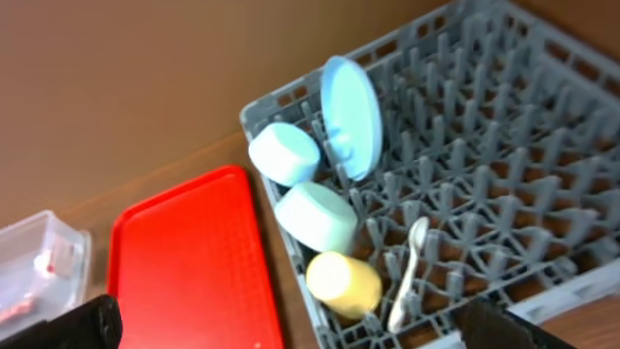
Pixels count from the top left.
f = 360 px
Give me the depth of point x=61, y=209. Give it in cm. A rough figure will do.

approx. 81 centimeters

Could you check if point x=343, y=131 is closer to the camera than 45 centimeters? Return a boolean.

false

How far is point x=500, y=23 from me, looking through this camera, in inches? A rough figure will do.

approx. 25 inches

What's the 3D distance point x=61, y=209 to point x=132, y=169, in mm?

approx. 209 millimeters

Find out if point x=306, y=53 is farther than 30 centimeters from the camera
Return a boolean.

true

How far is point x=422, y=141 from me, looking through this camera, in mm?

approx. 611 millimeters

